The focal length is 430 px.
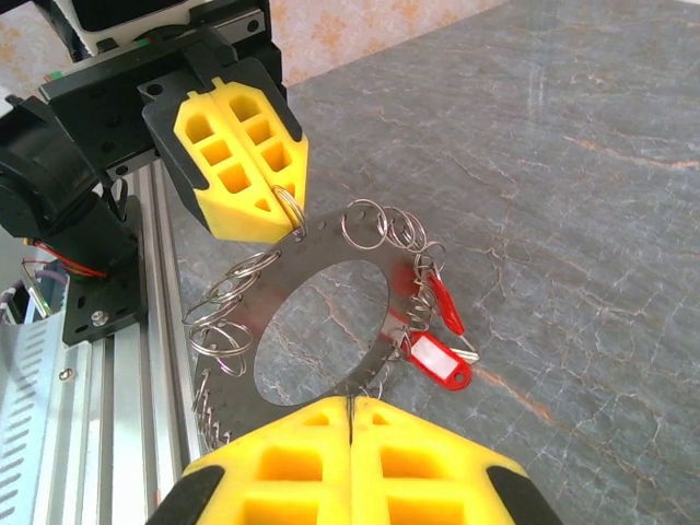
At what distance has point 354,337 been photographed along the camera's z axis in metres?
0.303

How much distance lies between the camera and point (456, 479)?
61 mm

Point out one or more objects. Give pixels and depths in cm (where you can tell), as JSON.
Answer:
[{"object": "red-tagged key", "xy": [435, 361], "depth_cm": 25.3}, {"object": "keyring", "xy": [317, 254]}]

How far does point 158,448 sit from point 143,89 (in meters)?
0.226

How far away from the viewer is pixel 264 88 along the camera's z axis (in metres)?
0.174

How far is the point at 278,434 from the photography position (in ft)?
0.242

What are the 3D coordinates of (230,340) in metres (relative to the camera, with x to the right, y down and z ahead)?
(-0.048, 0.032, 0.166)

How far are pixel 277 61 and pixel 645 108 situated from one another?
385mm

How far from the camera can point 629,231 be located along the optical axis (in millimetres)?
316

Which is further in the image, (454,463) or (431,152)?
(431,152)

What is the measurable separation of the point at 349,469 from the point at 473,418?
0.674ft

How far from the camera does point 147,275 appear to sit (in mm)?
397

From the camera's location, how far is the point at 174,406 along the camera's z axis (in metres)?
0.299

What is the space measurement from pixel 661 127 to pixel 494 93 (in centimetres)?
17.4

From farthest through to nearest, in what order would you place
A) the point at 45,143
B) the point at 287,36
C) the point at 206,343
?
the point at 287,36, the point at 45,143, the point at 206,343

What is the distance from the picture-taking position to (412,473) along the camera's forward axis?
7.3cm

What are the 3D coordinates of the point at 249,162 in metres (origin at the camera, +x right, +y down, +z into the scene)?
(-0.041, -0.038, 0.167)
